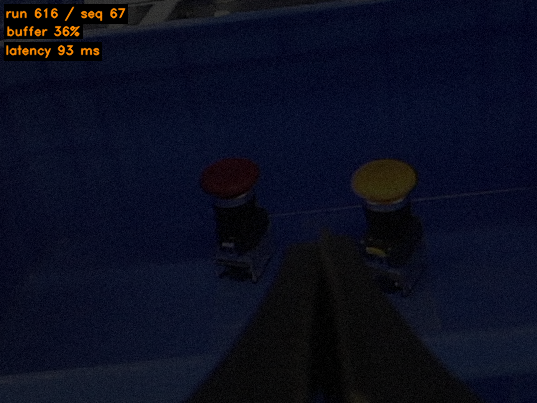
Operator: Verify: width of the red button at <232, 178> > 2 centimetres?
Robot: yes
